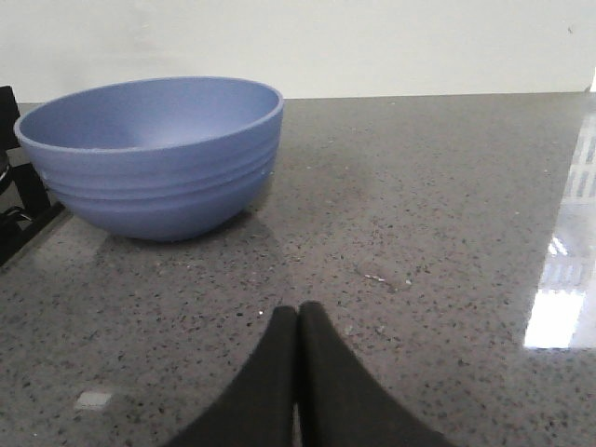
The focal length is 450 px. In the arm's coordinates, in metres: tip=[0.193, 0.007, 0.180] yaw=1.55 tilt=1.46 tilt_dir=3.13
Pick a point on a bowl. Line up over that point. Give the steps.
Bowl: pixel (154, 154)
Spot straight below the gripper: below the picture
Gap right in the picture: about -0.065 m
Gap up in the picture: about 0.111 m
Picture right, in the arm's axes = (cos(yaw), sin(yaw)) = (cos(1.55), sin(1.55)) = (0.021, 1.000)
Picture up, in the arm's axes = (-sin(yaw), cos(yaw)) = (-1.000, 0.021)
Move = gap right * picture right + gap up * picture up = -0.065 * (0.021, 1.000) + 0.111 * (-1.000, 0.021) = (-0.112, -0.063) m
Target = tip + move = (0.193, 0.007) + (-0.112, -0.063) = (0.081, -0.056) m
Length of the move = sqrt((-0.112)^2 + (-0.063)^2) = 0.129 m
Lined up before the move (within 0.02 m)? 0.129 >= 0.02, so no
